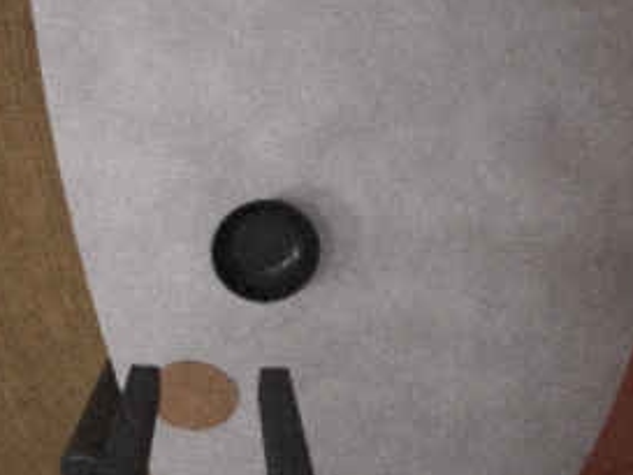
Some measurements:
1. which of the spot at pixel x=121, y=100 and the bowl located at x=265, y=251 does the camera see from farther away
bowl located at x=265, y=251
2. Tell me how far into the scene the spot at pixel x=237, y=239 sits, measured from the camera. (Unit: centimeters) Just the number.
38
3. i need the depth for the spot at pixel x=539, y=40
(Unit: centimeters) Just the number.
38
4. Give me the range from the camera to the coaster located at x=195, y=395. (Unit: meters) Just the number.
0.43
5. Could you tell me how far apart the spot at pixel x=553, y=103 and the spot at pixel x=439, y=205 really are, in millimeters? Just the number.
184
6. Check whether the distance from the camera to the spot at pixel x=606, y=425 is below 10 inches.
no
